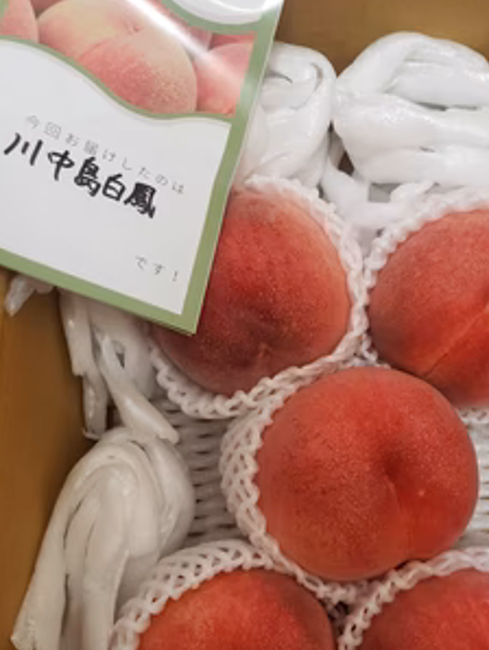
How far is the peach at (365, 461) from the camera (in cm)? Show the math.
Edge pixels: (255, 474), (477, 474)
Physical size ≈ 9.0 cm
Size in pixels = 477 - 255 = 222 px
Focal length ≈ 660 px
Depth = focal length * physical size / size in pixels = 660 * 9.0 / 222 = 26.8 cm
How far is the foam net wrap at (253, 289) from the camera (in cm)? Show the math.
Edge pixels: (254, 181), (253, 407)
Physical size ≈ 10.2 cm
Size in pixels = sqrt((254 - 253)^2 + (407 - 181)^2) = 226 px
Depth = focal length * physical size / size in pixels = 660 * 10.2 / 226 = 29.8 cm
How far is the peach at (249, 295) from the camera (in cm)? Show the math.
Edge pixels: (305, 206), (200, 388)
Physical size ≈ 9.2 cm
Size in pixels = sqrt((305 - 200)^2 + (388 - 206)^2) = 210 px
Depth = focal length * physical size / size in pixels = 660 * 9.2 / 210 = 28.9 cm
